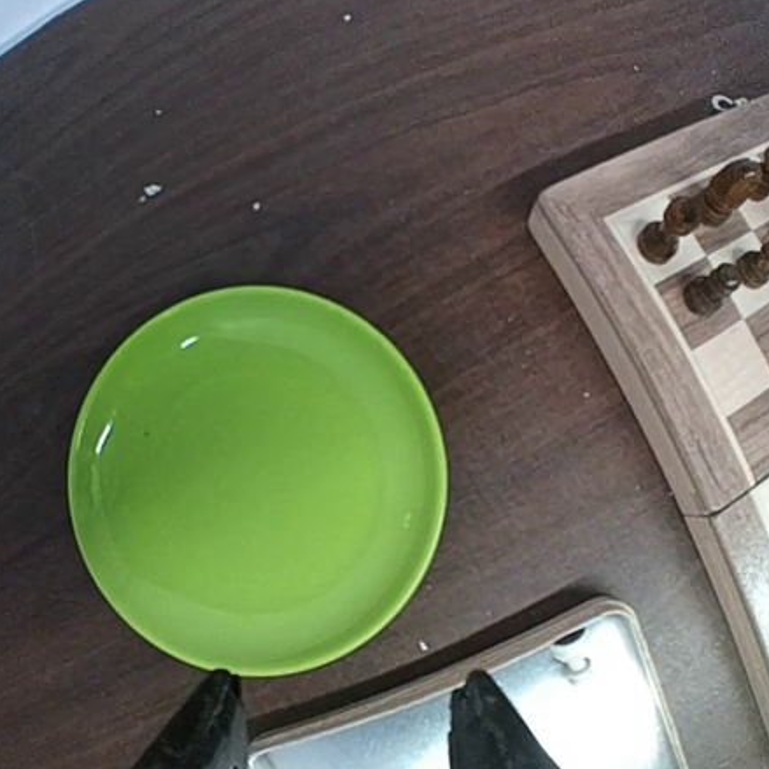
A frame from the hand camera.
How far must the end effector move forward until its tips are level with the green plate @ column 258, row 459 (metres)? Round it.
0.14

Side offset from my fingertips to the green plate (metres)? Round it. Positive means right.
-0.04

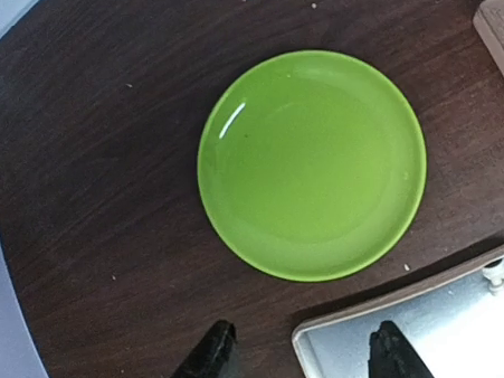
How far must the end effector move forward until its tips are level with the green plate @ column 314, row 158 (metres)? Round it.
0.16

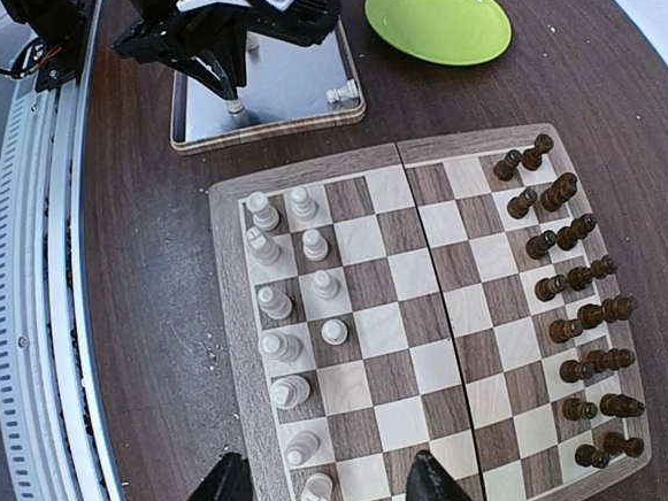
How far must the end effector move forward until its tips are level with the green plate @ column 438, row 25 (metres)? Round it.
0.34

